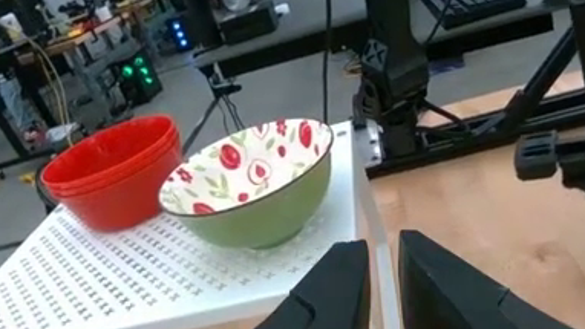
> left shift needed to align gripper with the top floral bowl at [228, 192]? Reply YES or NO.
YES.
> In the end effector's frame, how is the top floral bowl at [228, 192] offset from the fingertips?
88 millimeters left; 95 millimeters down; 250 millimeters forward.
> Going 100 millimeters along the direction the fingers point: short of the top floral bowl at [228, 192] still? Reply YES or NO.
YES.
